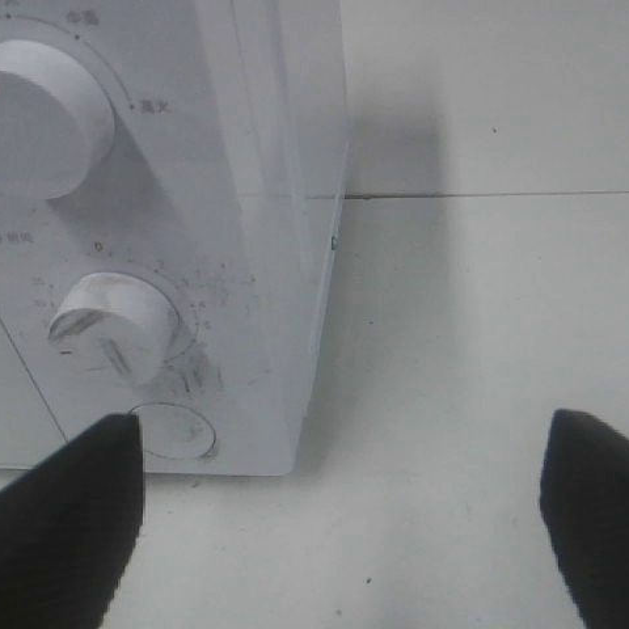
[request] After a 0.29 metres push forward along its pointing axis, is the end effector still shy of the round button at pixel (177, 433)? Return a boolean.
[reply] false
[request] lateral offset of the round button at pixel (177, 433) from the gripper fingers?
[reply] left by 0.065 metres
